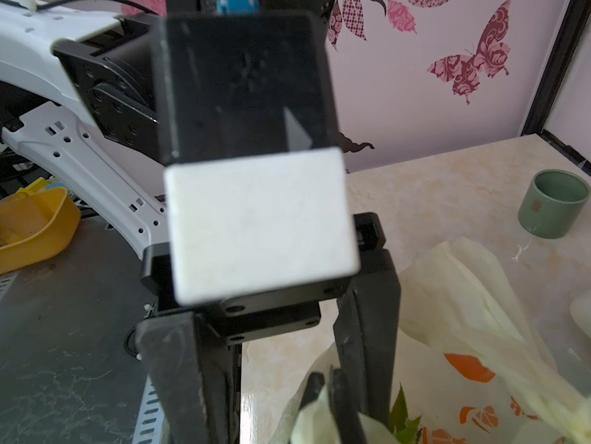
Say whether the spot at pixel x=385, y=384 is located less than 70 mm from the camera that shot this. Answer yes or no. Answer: No
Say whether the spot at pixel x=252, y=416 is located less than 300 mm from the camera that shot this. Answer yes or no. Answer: No
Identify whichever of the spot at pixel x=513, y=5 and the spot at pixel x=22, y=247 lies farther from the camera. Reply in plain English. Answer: The spot at pixel x=22, y=247 is the more distant one.
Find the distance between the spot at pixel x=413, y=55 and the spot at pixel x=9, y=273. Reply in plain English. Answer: I'd say 942 mm.
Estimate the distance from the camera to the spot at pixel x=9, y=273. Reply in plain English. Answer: I'd say 690 mm.
